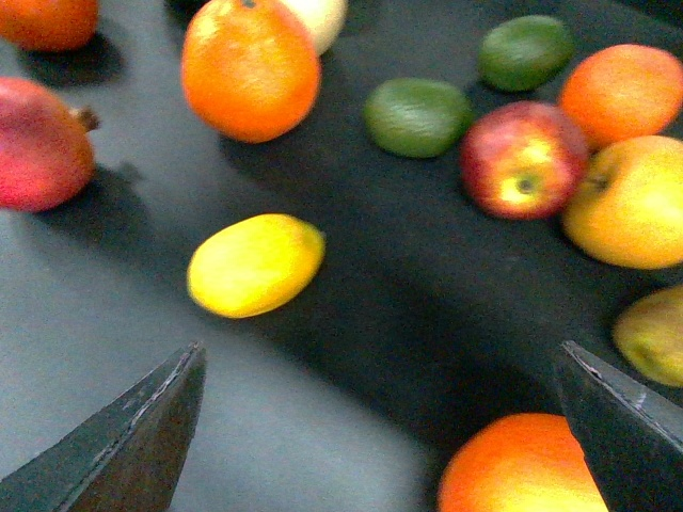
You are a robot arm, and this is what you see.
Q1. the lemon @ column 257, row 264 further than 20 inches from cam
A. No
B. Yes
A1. A. No

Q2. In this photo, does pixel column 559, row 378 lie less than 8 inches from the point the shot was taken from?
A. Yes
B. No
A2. A. Yes

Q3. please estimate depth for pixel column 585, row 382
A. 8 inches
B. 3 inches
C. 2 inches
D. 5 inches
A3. B. 3 inches

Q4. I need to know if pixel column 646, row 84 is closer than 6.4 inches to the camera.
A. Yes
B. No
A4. B. No

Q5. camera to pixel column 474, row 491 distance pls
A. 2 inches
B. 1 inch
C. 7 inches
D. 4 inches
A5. C. 7 inches

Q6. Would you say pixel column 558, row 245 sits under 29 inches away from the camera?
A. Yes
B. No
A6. A. Yes

